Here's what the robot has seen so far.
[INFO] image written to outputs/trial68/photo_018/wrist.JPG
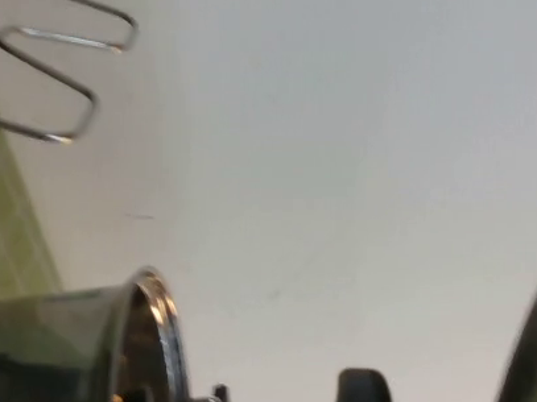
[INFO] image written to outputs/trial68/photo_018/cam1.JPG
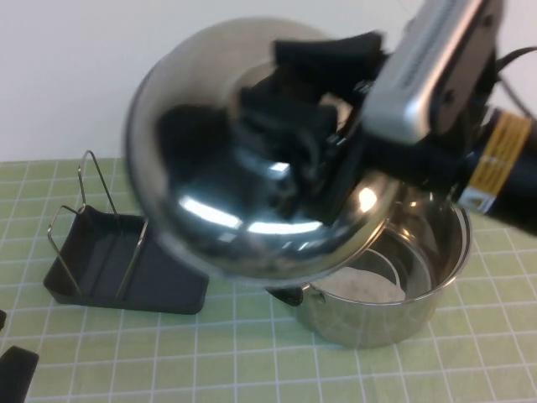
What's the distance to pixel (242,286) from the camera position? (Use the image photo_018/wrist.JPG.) About 0.688 m.
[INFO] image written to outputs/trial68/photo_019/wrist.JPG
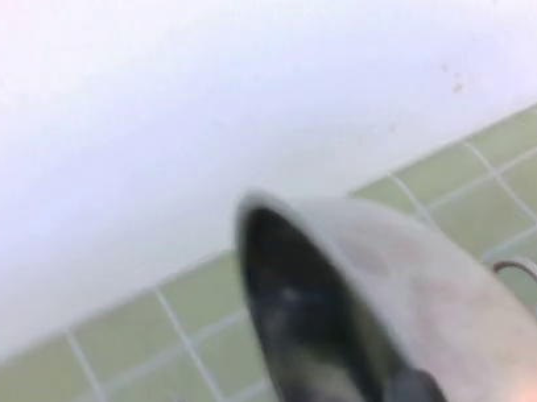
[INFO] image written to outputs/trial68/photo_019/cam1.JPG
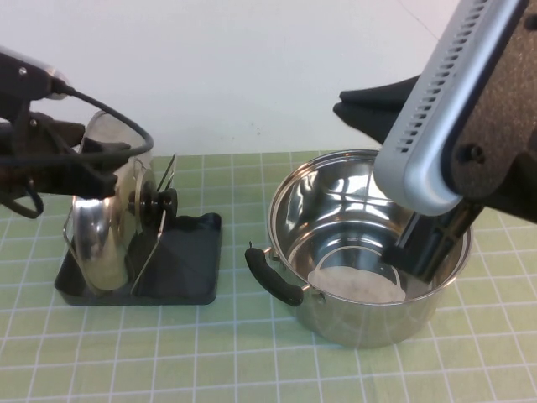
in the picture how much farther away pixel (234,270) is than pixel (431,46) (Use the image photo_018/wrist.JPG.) About 0.111 m.
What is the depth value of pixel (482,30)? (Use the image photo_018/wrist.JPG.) About 0.559 m.
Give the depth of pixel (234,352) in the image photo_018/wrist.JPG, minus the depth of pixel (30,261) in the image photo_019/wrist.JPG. 0.311 m.
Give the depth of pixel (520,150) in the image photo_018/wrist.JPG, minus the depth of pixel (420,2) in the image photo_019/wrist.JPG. 0.207 m.
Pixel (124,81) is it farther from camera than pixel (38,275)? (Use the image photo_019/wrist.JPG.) No.
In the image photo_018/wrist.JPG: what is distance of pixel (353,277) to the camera About 0.681 m.
